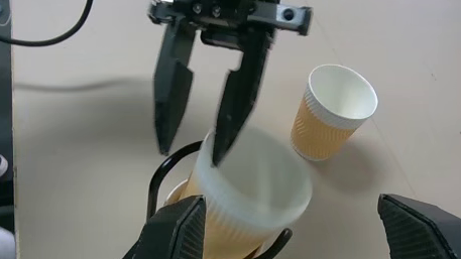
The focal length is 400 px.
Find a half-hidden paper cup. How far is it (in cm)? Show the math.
Location: (339, 101)
Endpoints: (306, 91), (350, 134)
Apparent size = √((350 - 306)² + (134 - 91)²) = 62 px
Physical size ≈ 6.1 cm
Distance = focal length · physical size / apparent size = 400 · 6.1 / 62 = 39.4 cm
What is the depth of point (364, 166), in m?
0.443
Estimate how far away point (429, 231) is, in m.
0.078
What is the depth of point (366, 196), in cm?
42.2
